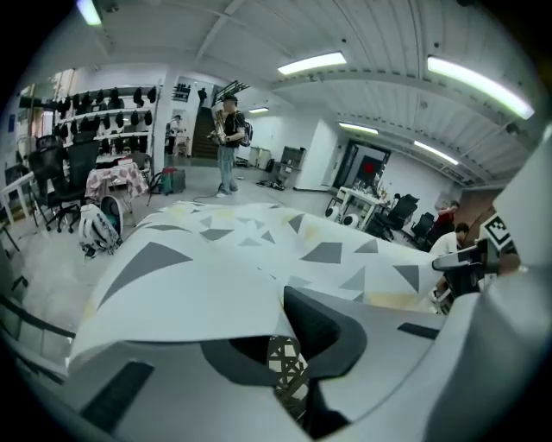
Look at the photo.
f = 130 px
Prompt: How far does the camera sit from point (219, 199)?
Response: Roughly 221cm.

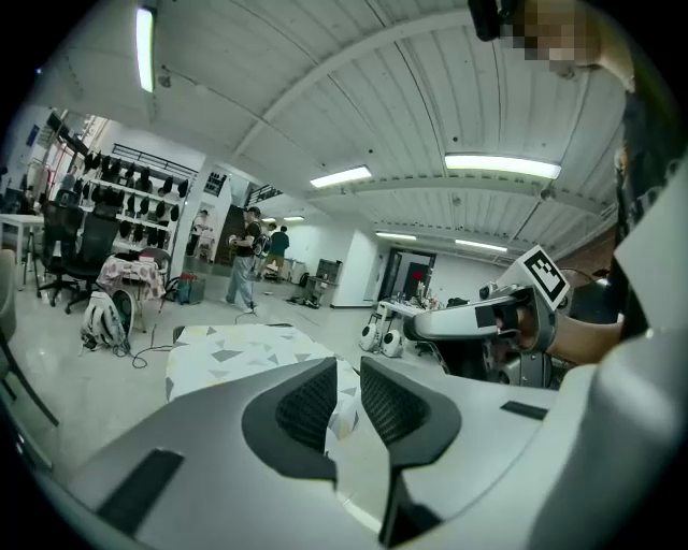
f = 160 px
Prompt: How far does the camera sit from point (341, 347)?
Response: Roughly 236cm.

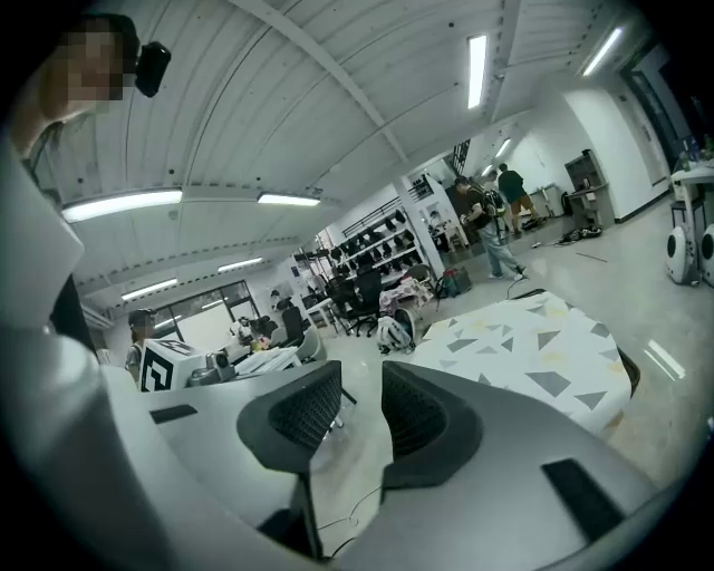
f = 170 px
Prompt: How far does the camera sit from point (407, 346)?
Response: Roughly 189cm.

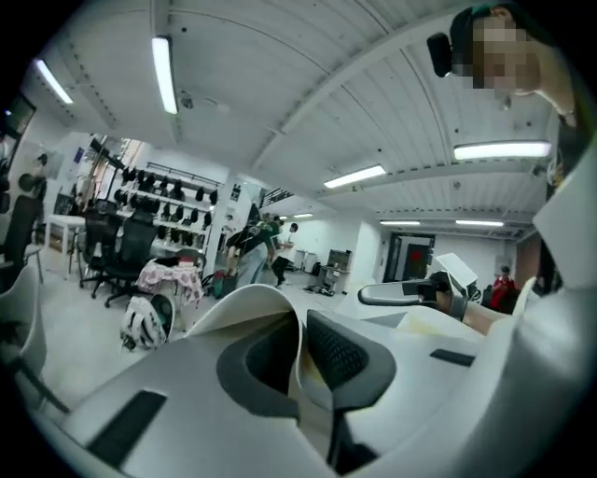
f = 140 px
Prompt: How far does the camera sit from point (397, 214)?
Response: Roughly 396cm.

